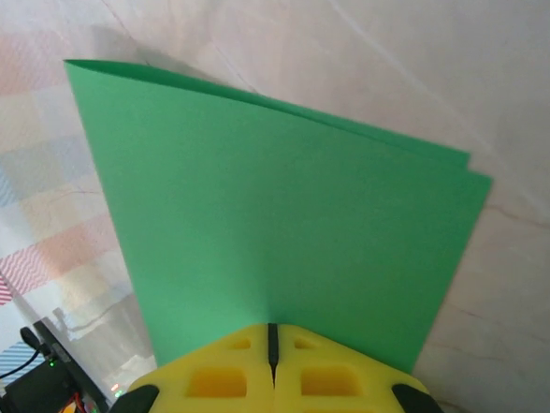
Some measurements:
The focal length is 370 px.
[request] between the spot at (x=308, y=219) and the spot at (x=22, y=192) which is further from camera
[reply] It would be the spot at (x=22, y=192).
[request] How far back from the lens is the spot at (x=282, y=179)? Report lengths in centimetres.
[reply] Around 7.0 cm.
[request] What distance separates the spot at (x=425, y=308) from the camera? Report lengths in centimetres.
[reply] 6.1 cm from the camera.
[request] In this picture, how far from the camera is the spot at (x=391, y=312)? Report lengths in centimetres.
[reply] Around 6.6 cm.
